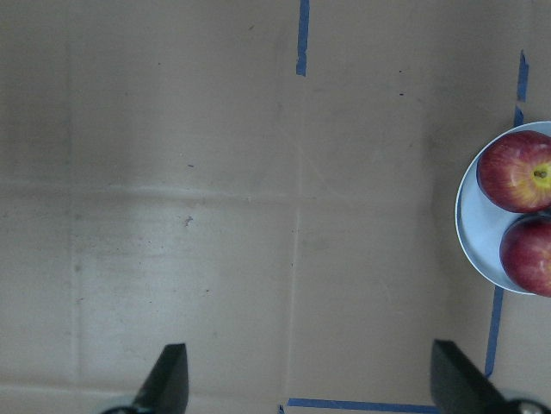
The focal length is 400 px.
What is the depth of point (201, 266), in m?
0.453
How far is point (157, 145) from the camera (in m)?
0.438
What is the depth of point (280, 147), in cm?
43.6
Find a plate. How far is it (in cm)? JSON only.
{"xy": [483, 223], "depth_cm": 43.0}
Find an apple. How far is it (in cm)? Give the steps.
Location: (513, 167)
Edges: (513, 133), (513, 211)
Size in the image = 211 − 133 = 78 px
Physical size ≈ 7.4 cm
Depth = focal length × physical size ÷ size in the image = 400 × 7.4 ÷ 78 = 37.9 cm
